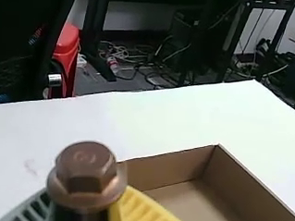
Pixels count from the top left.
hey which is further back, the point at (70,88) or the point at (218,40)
The point at (218,40)
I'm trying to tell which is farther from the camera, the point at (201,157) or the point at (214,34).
The point at (214,34)
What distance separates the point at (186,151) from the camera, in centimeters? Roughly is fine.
45 centimeters
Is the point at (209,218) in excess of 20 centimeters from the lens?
Yes
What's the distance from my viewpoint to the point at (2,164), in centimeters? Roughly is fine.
43 centimeters
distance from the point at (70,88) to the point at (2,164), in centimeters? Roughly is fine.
148 centimeters
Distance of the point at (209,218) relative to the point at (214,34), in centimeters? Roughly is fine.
233 centimeters
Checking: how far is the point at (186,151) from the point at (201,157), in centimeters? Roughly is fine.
3 centimeters
